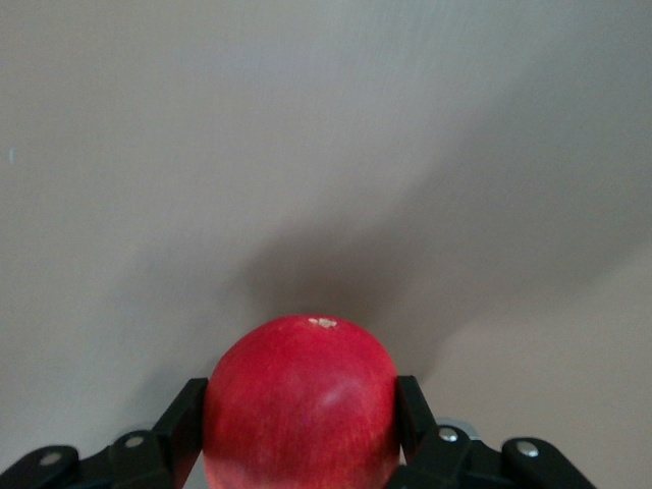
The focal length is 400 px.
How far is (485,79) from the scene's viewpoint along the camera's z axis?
6.35 inches

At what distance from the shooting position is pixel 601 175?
170 millimetres

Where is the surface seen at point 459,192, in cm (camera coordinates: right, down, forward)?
(5.7, -2.4, 17.2)

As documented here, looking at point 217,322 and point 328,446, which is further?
point 217,322

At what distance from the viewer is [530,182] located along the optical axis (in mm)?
171

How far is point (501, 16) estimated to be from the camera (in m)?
0.156

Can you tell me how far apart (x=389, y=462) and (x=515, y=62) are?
158 millimetres

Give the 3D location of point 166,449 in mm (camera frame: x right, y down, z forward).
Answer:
(-47, 60, 114)

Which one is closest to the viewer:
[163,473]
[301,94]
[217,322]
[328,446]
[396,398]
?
[163,473]

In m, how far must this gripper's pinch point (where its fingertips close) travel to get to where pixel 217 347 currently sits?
0.049

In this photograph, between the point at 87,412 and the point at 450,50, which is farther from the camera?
the point at 87,412

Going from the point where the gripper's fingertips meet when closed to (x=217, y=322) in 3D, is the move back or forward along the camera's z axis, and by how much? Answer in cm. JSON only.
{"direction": "forward", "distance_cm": 2.1}

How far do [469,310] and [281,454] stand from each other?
0.371 feet

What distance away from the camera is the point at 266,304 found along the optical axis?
0.600 feet

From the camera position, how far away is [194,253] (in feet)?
0.584

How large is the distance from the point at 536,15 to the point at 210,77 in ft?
0.439

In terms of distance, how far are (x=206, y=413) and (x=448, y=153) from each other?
13.8cm

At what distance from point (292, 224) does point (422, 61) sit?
87mm

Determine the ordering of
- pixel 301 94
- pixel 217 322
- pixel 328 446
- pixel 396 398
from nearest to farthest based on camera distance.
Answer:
pixel 328 446, pixel 396 398, pixel 301 94, pixel 217 322

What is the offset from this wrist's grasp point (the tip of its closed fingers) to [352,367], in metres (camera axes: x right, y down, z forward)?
(0.019, -0.022, -0.040)

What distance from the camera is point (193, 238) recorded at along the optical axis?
177mm

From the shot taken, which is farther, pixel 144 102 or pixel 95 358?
pixel 95 358

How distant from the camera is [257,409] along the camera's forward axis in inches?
4.48

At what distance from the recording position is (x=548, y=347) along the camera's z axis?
18.9 centimetres

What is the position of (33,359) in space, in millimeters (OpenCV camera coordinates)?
(-144, 55, 190)

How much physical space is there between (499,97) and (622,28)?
0.053 m

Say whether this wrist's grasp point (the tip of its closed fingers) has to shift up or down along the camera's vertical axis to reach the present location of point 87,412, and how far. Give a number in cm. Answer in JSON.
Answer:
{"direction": "down", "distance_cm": 2.4}
